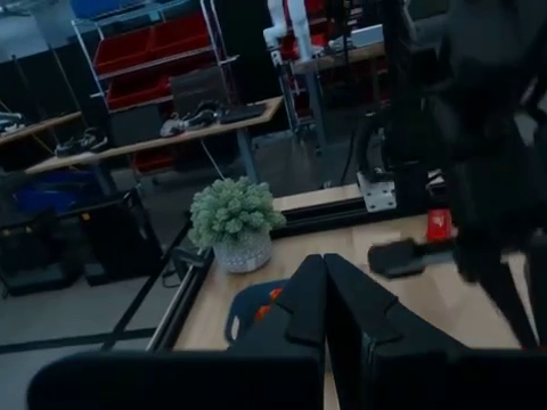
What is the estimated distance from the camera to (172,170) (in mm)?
3646

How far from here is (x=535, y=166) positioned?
8.07 inches

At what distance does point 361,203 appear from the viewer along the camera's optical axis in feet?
2.22

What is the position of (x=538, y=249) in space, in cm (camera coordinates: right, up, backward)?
(15.8, -2.7, -21.3)

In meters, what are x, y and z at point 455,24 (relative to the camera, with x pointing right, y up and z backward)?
(0.102, 0.101, -0.202)

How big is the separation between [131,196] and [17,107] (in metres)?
2.49

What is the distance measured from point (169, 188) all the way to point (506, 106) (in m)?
3.64

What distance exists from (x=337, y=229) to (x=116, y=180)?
11.515 feet

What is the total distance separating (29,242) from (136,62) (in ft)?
6.23

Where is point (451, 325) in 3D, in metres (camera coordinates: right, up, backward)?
(0.195, -0.131, -0.394)

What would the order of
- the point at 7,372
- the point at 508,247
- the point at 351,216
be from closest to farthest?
the point at 508,247 < the point at 351,216 < the point at 7,372

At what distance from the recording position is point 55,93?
3.77 meters

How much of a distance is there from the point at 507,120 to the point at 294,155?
3.41 meters

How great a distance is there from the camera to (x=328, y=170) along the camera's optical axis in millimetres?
3005

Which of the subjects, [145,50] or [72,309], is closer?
[72,309]

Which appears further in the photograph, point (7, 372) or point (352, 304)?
point (7, 372)

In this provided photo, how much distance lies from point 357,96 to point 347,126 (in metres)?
0.30

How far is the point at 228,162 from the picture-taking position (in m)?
2.88

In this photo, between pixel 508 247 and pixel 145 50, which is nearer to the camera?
pixel 508 247

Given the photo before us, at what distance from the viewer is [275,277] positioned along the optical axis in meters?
0.56

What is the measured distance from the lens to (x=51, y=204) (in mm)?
2875

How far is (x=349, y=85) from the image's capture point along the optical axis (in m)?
3.48

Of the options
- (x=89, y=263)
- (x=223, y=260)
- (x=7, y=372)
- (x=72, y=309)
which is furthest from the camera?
(x=89, y=263)
